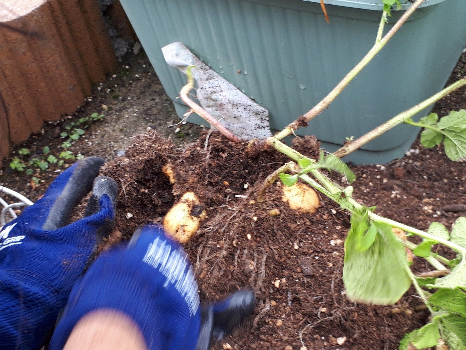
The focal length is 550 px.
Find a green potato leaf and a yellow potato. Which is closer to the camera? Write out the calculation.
Green potato leaf: pixel (375, 268), depth ≈ 54.4 cm
Yellow potato: pixel (184, 218), depth ≈ 70.6 cm
Comparison: 54.4 < 70.6
Closer to the camera: green potato leaf
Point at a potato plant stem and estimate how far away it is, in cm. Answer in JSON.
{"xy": [201, 109], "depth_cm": 73.3}
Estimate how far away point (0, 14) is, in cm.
90.7
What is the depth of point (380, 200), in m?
0.77
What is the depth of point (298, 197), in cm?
70.2
